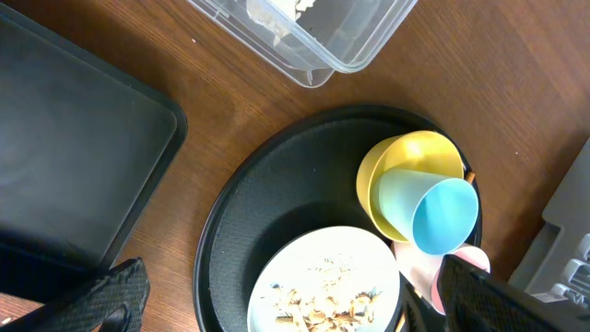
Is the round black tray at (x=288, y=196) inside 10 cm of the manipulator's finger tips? no
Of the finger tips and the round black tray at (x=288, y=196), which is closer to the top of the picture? the round black tray at (x=288, y=196)
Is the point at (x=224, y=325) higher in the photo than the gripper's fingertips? no
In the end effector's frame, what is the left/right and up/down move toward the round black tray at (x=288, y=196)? left: 0.8 cm and down: 9.7 cm
